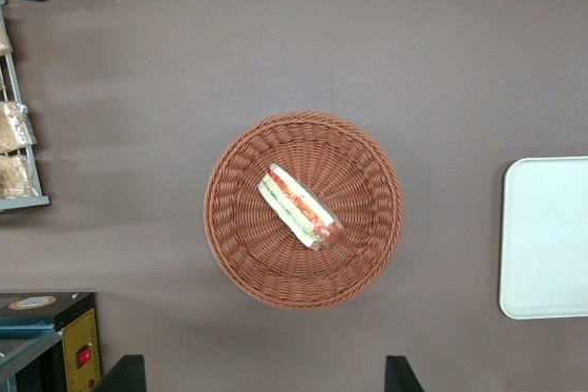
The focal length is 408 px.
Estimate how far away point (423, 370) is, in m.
0.682
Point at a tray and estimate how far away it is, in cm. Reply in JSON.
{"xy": [569, 237], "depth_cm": 64.7}
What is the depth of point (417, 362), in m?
0.680
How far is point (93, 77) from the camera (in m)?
0.598
